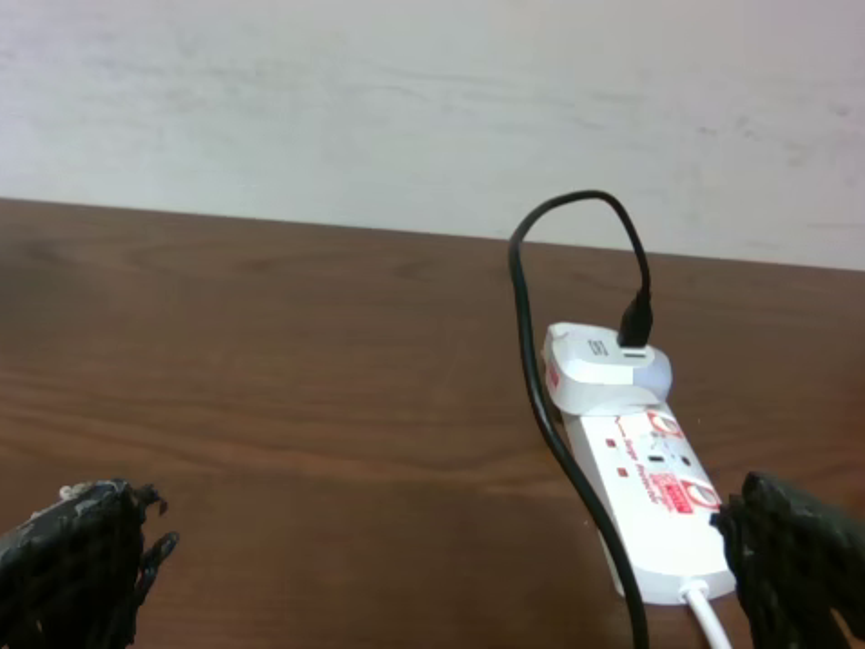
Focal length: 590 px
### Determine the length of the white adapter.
0.156 m

